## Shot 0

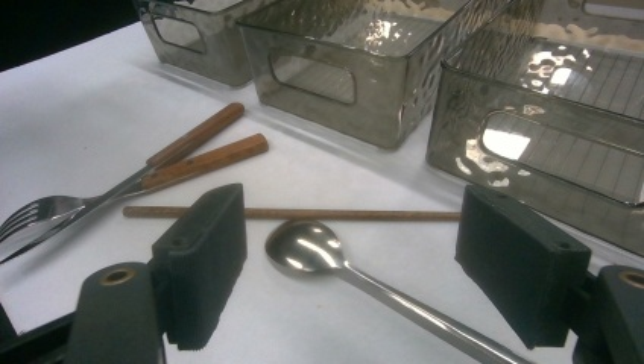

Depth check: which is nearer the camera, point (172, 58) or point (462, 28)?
point (462, 28)
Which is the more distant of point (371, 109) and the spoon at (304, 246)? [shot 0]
point (371, 109)
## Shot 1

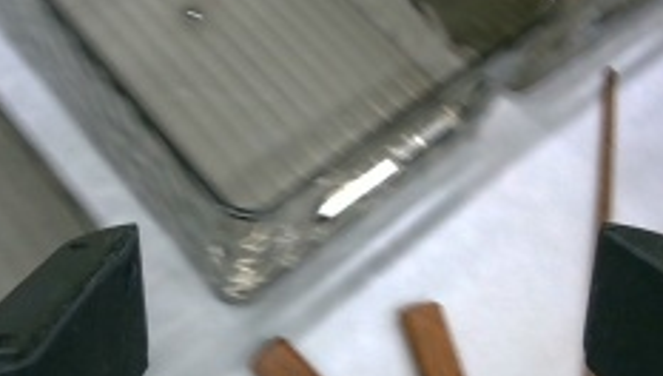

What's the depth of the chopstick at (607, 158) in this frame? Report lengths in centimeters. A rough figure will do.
30 centimeters
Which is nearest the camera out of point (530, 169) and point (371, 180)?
point (371, 180)
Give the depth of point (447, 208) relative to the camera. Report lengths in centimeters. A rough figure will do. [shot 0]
21 centimeters
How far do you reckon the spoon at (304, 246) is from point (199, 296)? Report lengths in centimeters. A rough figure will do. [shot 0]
14 centimeters
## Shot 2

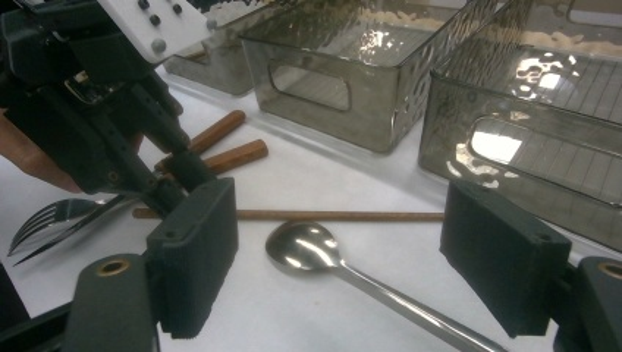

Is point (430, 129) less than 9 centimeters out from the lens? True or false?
false
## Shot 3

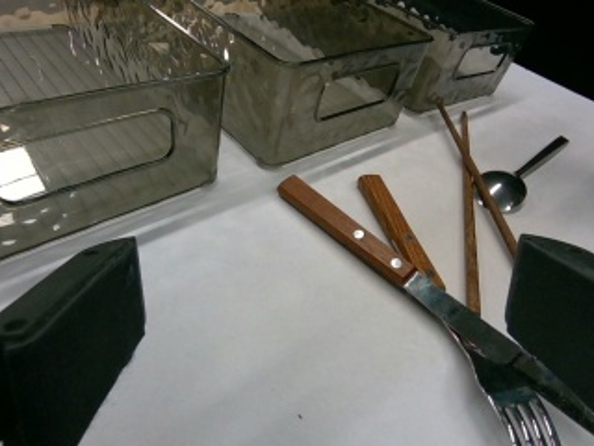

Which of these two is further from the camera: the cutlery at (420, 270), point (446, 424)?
the cutlery at (420, 270)
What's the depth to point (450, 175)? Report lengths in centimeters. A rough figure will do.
32 centimeters
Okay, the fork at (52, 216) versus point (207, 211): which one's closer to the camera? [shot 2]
point (207, 211)
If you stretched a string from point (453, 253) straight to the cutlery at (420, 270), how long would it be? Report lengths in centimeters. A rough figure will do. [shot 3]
4 centimeters
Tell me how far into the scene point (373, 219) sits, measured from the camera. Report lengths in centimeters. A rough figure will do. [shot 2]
22 centimeters
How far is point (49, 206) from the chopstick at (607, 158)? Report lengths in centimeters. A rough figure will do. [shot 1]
25 centimeters
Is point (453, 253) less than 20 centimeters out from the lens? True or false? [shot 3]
false
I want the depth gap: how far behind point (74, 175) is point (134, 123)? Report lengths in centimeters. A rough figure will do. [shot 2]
5 centimeters
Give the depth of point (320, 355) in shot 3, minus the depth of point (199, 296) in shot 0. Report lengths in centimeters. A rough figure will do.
12 centimeters
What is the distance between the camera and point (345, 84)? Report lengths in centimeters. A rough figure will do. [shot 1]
30 centimeters
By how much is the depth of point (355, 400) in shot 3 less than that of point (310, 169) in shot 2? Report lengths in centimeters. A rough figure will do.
9 centimeters
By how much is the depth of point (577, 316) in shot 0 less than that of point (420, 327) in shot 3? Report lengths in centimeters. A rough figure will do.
14 centimeters
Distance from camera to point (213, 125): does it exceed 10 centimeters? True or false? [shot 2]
true
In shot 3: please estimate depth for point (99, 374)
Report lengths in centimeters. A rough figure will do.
7 centimeters
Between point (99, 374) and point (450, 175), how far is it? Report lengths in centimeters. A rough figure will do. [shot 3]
30 centimeters
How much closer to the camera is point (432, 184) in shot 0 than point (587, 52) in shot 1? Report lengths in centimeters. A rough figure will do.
9 centimeters
